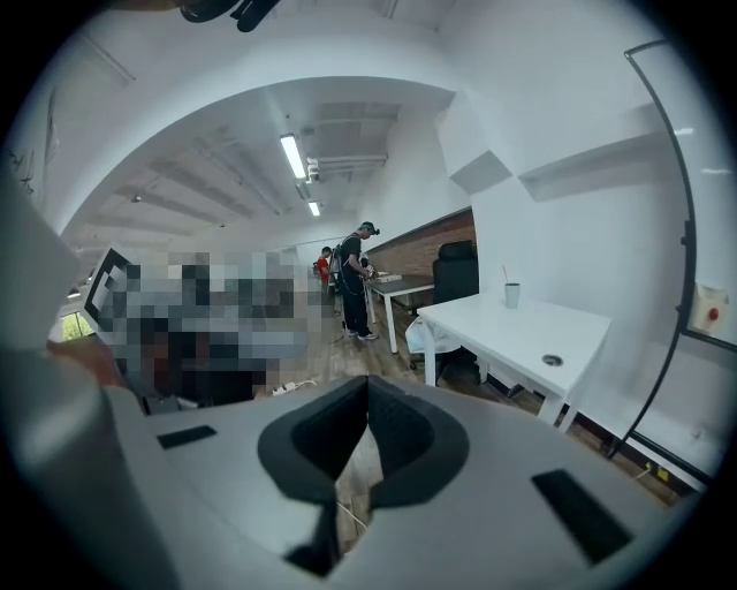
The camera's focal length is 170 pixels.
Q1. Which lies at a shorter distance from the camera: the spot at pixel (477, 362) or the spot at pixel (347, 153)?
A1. Going with the spot at pixel (477, 362).

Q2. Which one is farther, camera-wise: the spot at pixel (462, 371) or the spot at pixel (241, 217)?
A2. The spot at pixel (241, 217) is deeper.

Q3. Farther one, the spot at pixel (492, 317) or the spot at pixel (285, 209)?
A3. Looks like the spot at pixel (285, 209).

